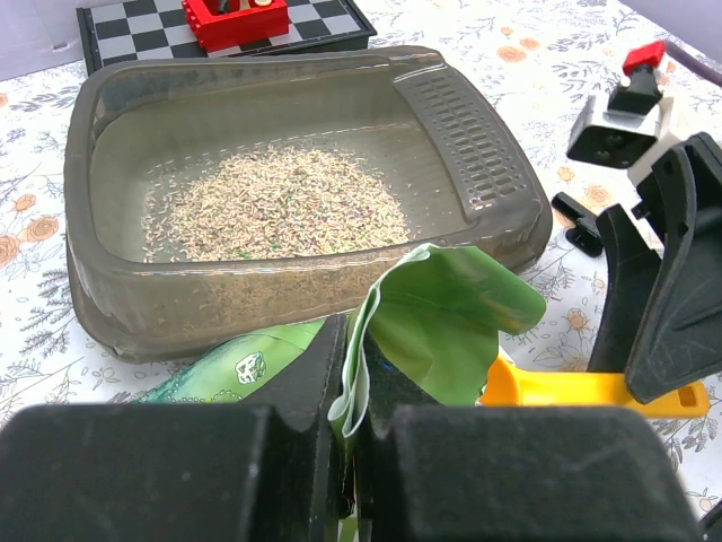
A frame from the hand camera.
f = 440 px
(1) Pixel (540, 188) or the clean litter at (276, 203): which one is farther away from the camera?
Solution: clean litter at (276, 203)
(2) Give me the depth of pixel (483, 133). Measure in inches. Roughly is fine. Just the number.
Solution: 15
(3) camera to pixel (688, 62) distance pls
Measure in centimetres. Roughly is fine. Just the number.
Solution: 58
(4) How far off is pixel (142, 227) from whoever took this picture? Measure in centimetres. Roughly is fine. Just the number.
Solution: 39
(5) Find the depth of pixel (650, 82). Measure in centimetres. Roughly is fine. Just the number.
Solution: 24
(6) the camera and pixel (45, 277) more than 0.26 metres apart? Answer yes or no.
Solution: yes
